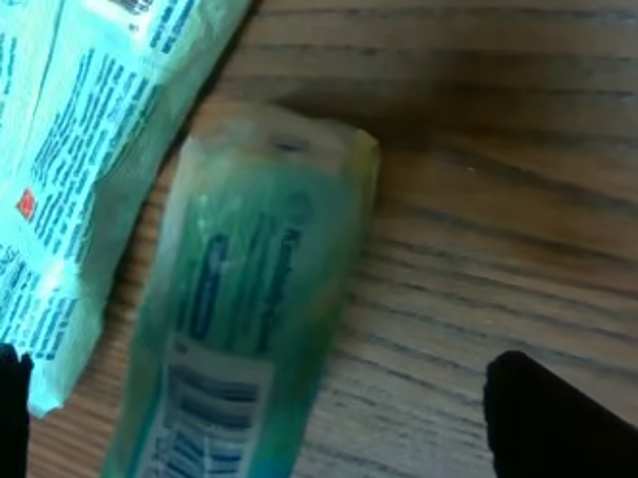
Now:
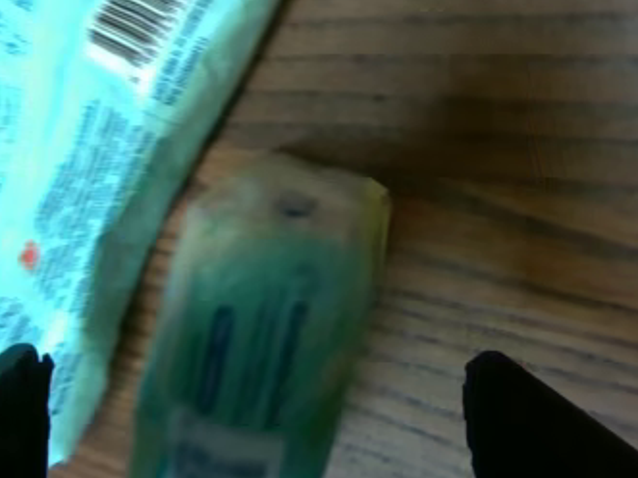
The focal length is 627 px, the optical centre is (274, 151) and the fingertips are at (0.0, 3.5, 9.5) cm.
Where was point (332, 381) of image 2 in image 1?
[322, 308]
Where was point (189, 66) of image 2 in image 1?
[184, 14]
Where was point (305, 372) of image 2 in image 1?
[296, 298]
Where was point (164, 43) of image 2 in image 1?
out of view
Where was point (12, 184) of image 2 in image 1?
[9, 133]
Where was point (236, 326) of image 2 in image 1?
[229, 253]
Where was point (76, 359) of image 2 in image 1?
[71, 304]
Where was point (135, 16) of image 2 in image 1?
out of view
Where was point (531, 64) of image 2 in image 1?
[519, 17]
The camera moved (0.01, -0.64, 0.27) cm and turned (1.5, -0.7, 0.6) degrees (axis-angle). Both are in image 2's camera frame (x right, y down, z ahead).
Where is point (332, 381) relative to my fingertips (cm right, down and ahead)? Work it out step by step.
Match in image 1: (322, 308)
Lens distortion: small
Without the rotation = (322, 308) rotated by (-1.5, 0.7, -0.6) degrees = (332, 325)
Parallax in y = 325 - 381 = -56 px
Pixels from centre = 325 - 151 = 174 px
Depth = (focal length * move down - pixels from centre * move ahead) / parallax = (627 * (-0.64) - 174 * 0.27) / (-56) = (-401.28 - 46.98) / (-56) = -448.26 / (-56) = 8.0 cm
Right of the camera = (x - centre x) * depth / focal length = (332 - 274) * 8.0 / 627 = 0.7 cm
Down from the camera = (y - centre y) * depth / focal length = (381 - 151) * 8.0 / 627 = 2.9 cm
From the fingertips = (right, down, depth) - fingertips = (0.7, 2.9, 8.0) - (0.0, 3.5, 9.5) = (0.7, -0.6, -1.5) cm
Between the fingers? maybe
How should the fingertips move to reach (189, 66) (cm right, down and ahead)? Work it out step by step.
Match in image 1: (184, 14)
Lens distortion: small
Without the rotation = (184, 14) rotated by (-1.5, 0.7, -0.6) degrees = (191, 32)
Parallax in y = 32 - 66 = -34 px
Pixels from centre = 32 - 151 = -119 px
Depth = (focal length * move down - pixels from centre * move ahead) / parallax = (627 * (-0.64) - (-119) * 0.27) / (-34) = (-401.28 - (-32.13)) / (-34) = -369.15 / (-34) = 10.9 cm
Right of the camera = (x - centre x) * depth / focal length = (189 - 274) * 10.9 / 627 = -1.5 cm
Down from the camera = (y - centre y) * depth / focal length = (66 - 151) * 10.9 / 627 = -1.5 cm
From the fingertips = (right, down, depth) - fingertips = (-1.5, -1.5, 10.9) - (0.0, 3.5, 9.5) = (-1.5, -5.0, 1.4) cm
Between the fingers? no
